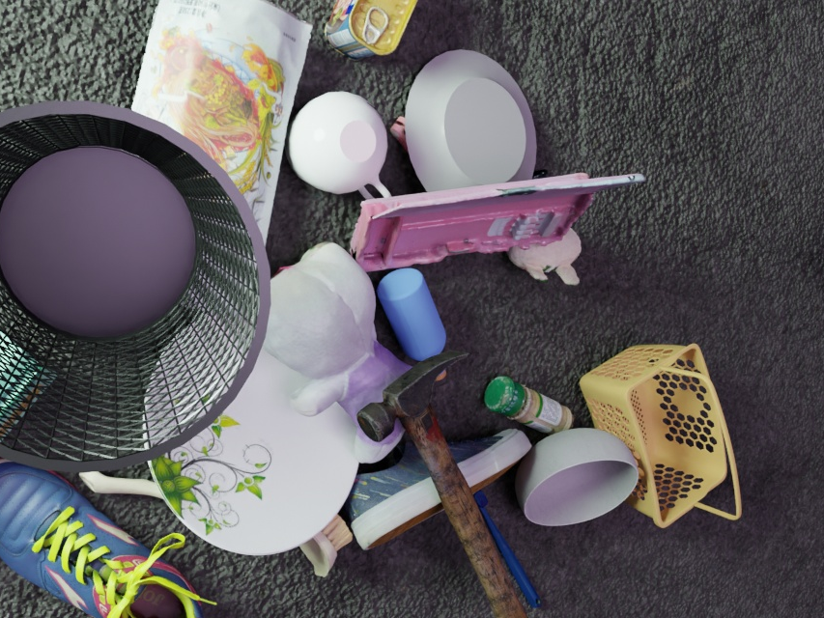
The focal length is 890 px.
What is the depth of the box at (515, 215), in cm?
82.1
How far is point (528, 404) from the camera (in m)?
0.963
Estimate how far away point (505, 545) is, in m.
1.008
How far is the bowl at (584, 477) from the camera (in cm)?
98.9
